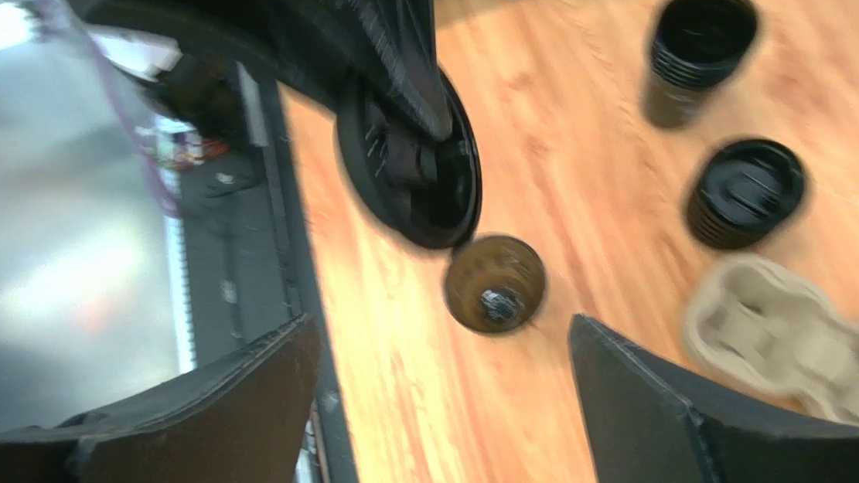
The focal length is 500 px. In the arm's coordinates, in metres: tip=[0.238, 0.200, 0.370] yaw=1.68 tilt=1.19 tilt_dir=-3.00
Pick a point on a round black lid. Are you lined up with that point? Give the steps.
Round black lid: at (753, 180)
Spot straight below the gripper: (478, 395)
Gap right in the image ≈ 0.256 m
Gap up in the image ≈ 0.182 m
Image right, in the arm's axes = (cos(yaw), sin(yaw)) = (cos(1.68), sin(1.68)) = (-0.109, 0.994)
Image up, in the arm's axes = (-sin(yaw), cos(yaw)) = (-0.994, -0.109)
Move = gap right * image right + gap up * image up = 0.256 * (-0.109, 0.994) + 0.182 * (-0.994, -0.109) = (-0.209, 0.235) m
Goal = tip + move = (0.238, 0.200) + (-0.209, 0.235) = (0.029, 0.435) m
Length of the move = sqrt((-0.209)^2 + 0.235^2) = 0.314 m
Lined up (within 0.02 m)? 0.314 >= 0.02, so no
